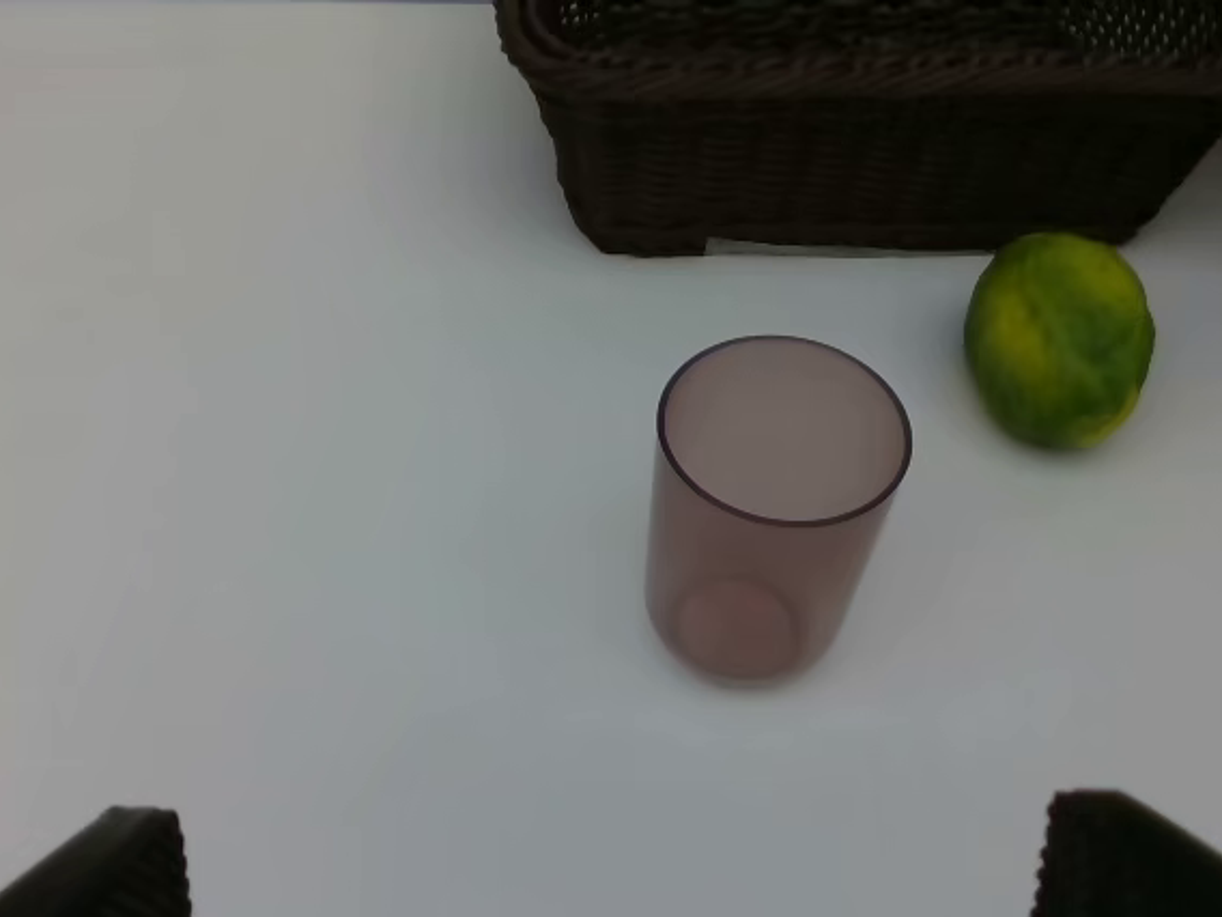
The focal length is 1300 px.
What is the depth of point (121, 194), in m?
0.546
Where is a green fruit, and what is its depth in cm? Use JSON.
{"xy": [1061, 323], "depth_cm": 43.0}
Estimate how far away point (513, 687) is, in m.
0.406
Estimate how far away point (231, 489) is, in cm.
45.1
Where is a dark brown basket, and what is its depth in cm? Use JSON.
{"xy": [850, 123], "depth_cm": 46.2}
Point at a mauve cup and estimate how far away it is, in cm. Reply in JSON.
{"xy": [784, 440], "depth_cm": 36.8}
